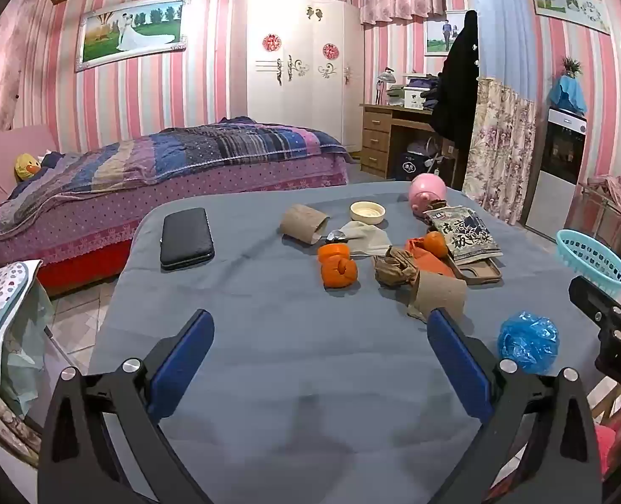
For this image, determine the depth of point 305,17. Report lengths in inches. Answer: 78.5 in
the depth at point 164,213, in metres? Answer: 0.444 m
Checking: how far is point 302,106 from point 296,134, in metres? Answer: 1.584 m
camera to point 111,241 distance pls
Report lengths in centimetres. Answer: 91.2 cm
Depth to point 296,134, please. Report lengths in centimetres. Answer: 129.2 cm
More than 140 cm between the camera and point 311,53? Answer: yes
